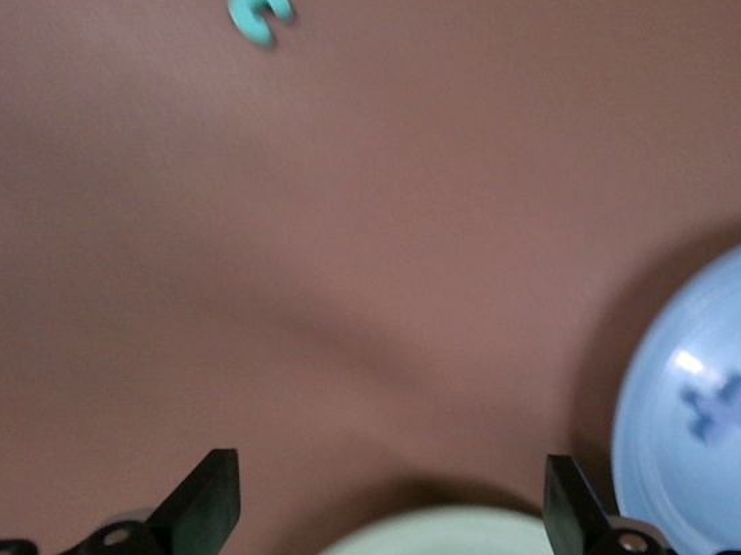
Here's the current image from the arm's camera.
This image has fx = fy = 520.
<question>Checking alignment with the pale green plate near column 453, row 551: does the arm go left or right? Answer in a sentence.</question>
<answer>With the gripper as reference, the pale green plate near column 453, row 551 sits to the right.</answer>
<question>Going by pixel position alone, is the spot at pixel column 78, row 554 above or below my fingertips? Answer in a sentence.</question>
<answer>The spot at pixel column 78, row 554 appears below the fingertips in the image.</answer>
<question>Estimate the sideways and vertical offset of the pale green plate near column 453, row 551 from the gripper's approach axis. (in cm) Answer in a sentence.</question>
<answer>Aligning the claw with the pale green plate near column 453, row 551 in gripper coordinates takes 2.3 centimetres to the right and 7.4 centimetres down.</answer>
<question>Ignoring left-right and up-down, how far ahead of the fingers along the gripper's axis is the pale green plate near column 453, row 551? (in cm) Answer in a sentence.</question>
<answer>Along the gripper's pointing direction, the pale green plate near column 453, row 551 lies ahead of the fingertips by 7.7 centimetres.</answer>
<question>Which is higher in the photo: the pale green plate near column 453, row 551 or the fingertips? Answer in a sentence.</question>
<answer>The fingertips are higher in the photo.</answer>
